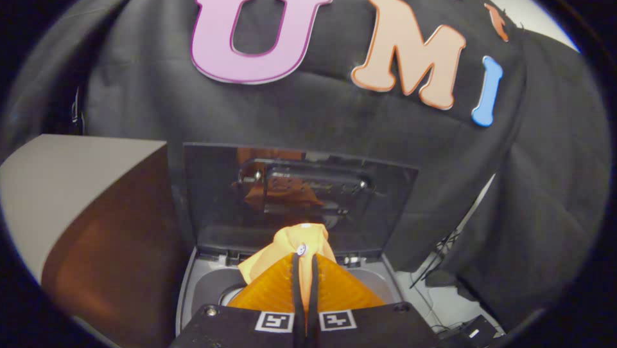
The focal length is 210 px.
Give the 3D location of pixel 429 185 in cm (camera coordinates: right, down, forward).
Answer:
(39.5, 4.5, 61.0)

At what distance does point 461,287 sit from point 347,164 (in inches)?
55.62

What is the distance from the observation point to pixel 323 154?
0.270m

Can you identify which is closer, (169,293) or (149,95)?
(169,293)

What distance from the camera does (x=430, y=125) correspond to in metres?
0.496

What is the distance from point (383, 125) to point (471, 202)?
2.125ft

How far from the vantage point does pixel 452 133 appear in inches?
20.60

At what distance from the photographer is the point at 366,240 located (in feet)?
1.186

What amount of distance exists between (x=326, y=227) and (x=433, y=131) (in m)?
0.440

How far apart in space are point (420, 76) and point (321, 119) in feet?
0.922

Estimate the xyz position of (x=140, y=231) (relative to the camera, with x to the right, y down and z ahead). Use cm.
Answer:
(-16.4, 6.5, 15.0)

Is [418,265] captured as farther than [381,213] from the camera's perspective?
Yes

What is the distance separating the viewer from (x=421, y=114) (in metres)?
0.476

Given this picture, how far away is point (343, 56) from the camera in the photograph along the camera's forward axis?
1.242ft

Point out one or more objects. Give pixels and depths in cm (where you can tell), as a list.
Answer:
- yellow-orange garment [293,239]
- small black box [475,330]
- grey washing machine [196,283]: 25.4 cm

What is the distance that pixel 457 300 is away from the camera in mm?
839

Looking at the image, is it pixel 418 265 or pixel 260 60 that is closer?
pixel 260 60

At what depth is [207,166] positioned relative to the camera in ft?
0.810
